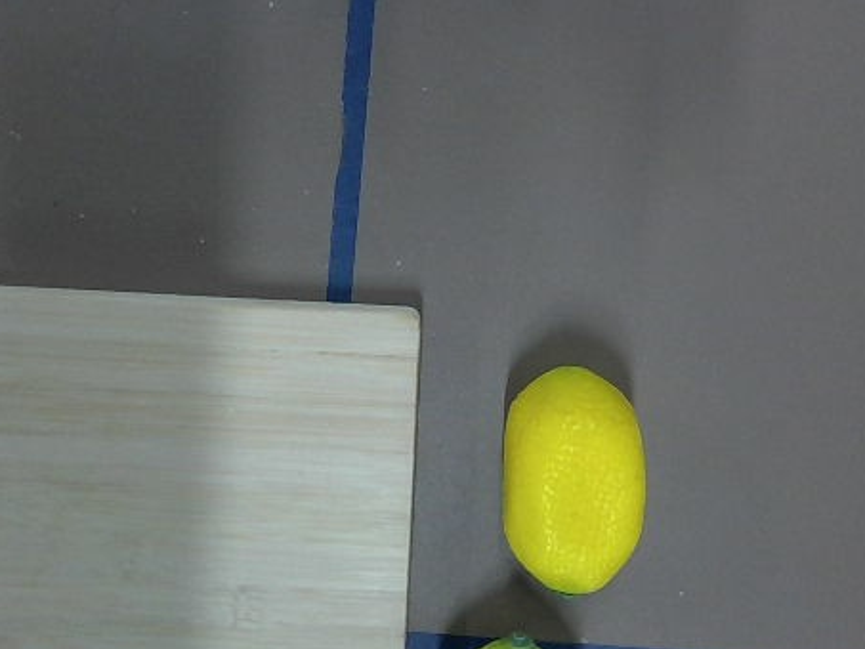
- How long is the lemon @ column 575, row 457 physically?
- 81 mm
